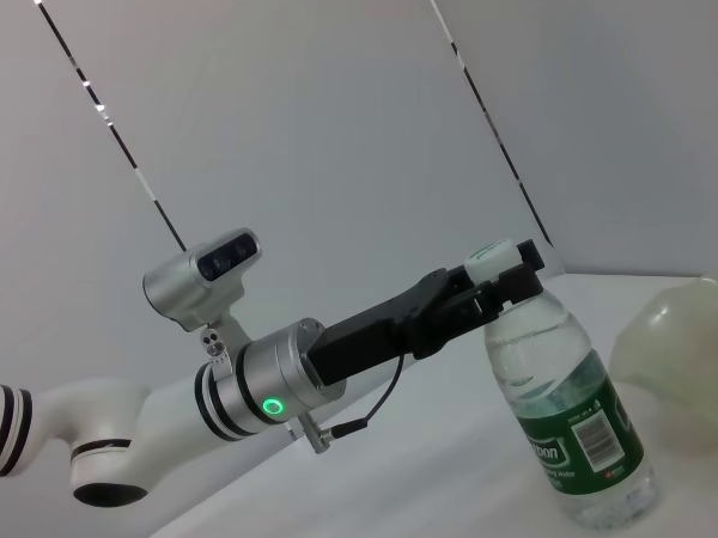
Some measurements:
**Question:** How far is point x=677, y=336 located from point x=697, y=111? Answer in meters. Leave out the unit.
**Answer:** 0.192

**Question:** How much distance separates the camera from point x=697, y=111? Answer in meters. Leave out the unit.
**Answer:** 0.591

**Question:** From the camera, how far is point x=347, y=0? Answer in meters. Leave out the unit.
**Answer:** 0.845

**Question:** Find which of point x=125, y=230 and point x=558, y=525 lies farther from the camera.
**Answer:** point x=125, y=230

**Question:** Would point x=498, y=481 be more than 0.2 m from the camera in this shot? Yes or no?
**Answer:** yes

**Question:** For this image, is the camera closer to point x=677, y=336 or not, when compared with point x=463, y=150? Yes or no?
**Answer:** yes

